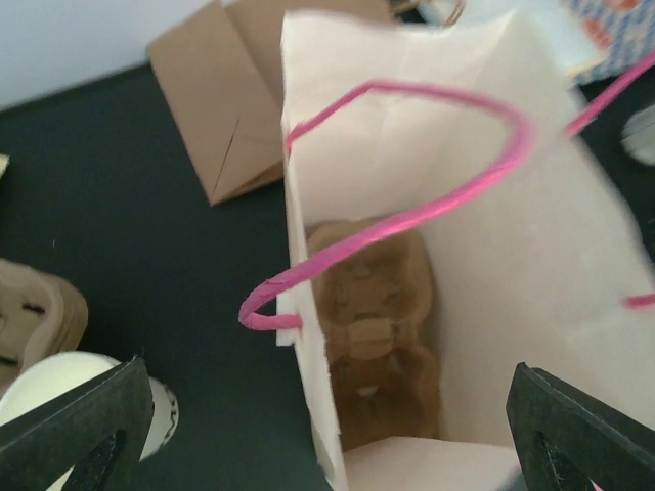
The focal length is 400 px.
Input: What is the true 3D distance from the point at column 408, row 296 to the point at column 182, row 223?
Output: ~0.254 m
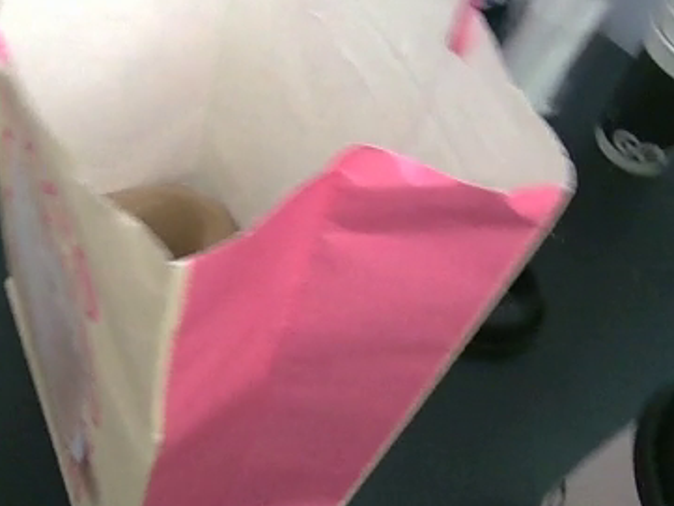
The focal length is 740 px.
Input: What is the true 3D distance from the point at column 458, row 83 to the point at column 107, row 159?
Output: ~0.216 m
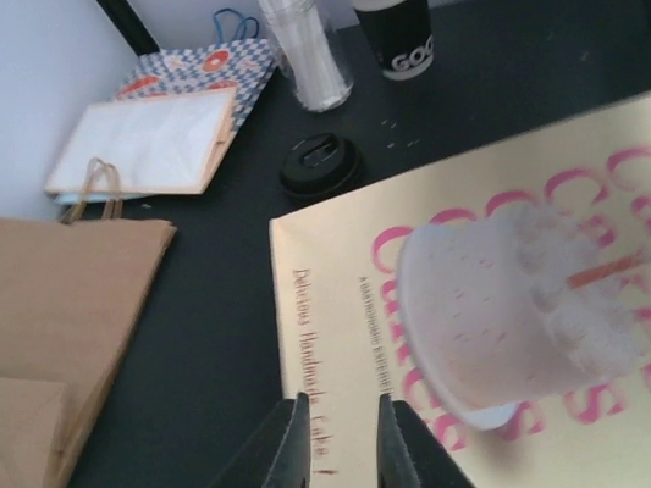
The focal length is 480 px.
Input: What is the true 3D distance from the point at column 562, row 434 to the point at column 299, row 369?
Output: ~0.129 m
